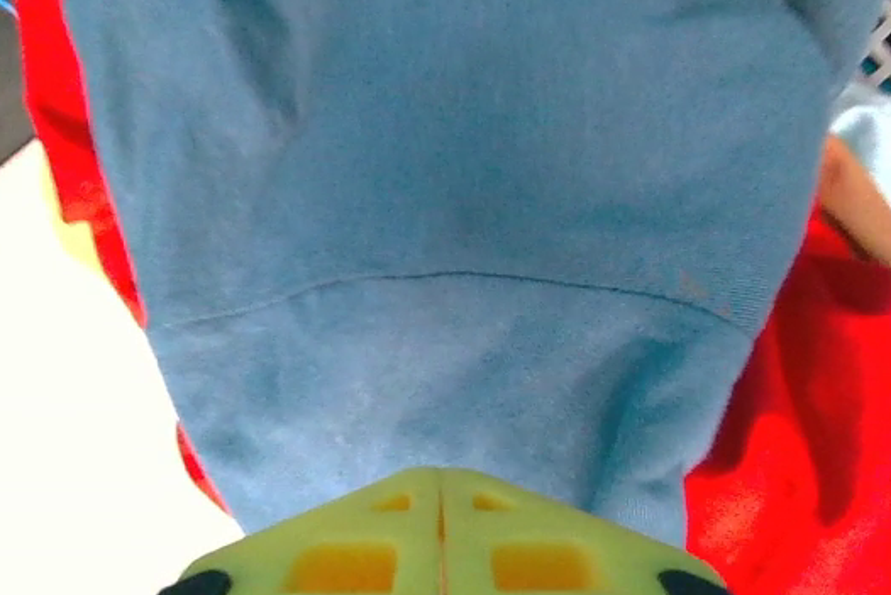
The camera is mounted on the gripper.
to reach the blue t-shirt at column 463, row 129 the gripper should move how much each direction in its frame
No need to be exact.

Right 0.01 metres; up 0.03 metres; forward 0.07 metres

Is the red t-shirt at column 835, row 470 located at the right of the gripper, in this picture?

Yes

